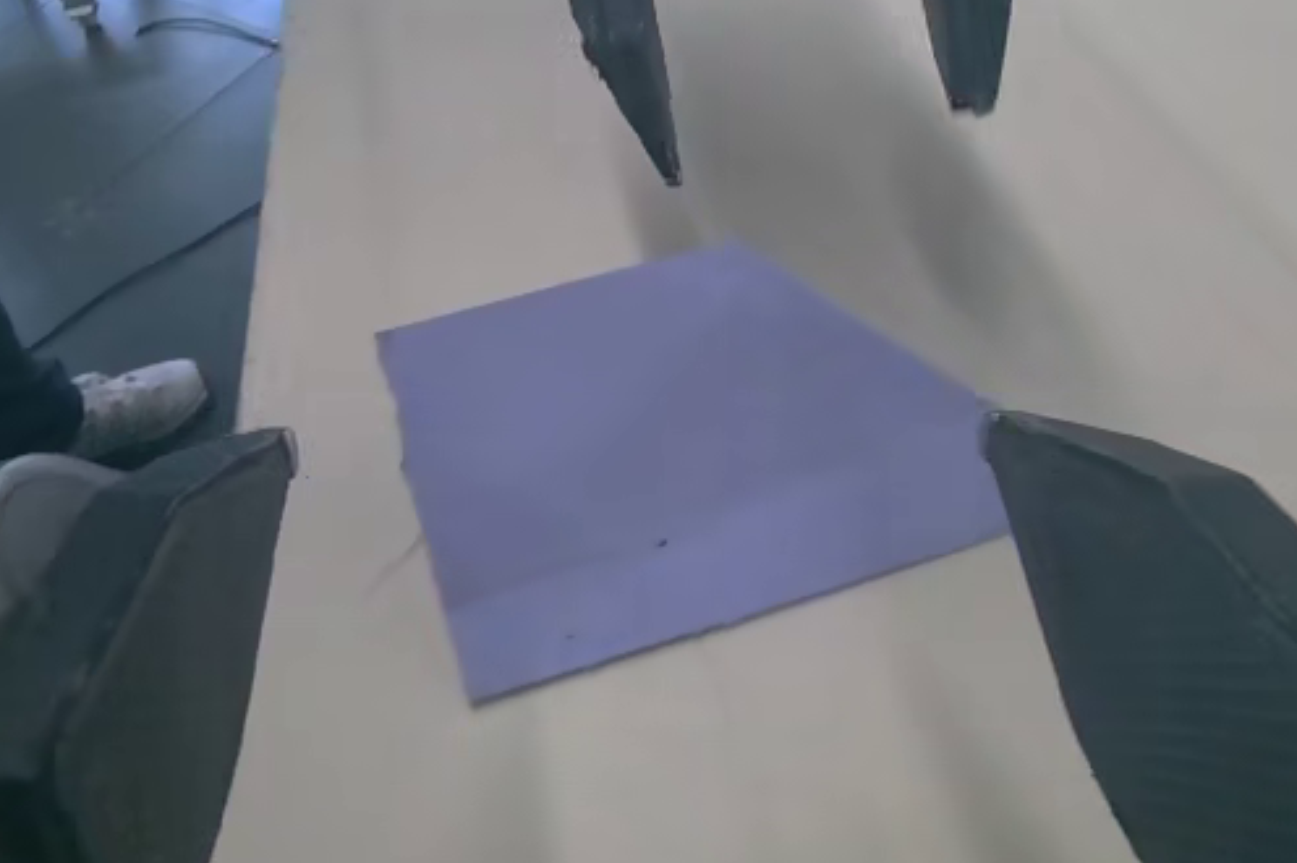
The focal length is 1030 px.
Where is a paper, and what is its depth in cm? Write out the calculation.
Pixel: (675, 448)
Opposite edges: (421, 519), (941, 377)
Span in the image = sqrt((941 - 421)**2 + (519 - 377)**2) = 539 px
Physical span ~ 11.2 cm
Depth = focal length * physical span / span in the image = 1030 * 11.2 / 539 = 21.4 cm
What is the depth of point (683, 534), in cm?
19.7
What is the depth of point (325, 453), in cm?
21.2
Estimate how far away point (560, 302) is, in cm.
23.4
